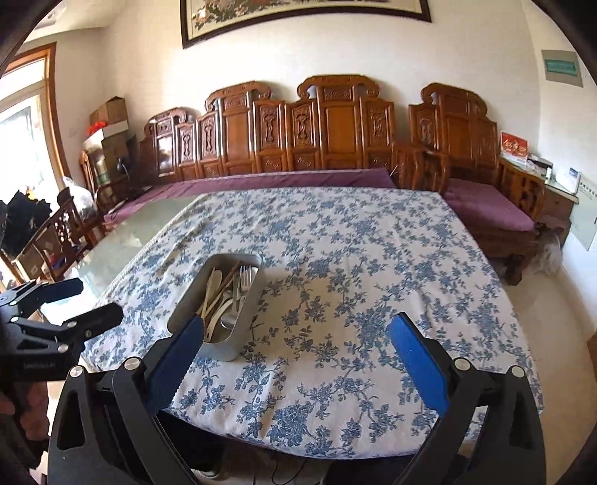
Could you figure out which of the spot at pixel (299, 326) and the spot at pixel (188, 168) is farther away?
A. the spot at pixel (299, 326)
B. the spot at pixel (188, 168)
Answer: B
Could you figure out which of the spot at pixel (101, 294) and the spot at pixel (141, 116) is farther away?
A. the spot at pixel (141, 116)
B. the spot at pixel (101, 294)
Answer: A
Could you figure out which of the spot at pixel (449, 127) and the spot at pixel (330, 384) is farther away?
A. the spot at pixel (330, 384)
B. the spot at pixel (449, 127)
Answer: B
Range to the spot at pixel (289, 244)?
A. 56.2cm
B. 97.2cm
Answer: A
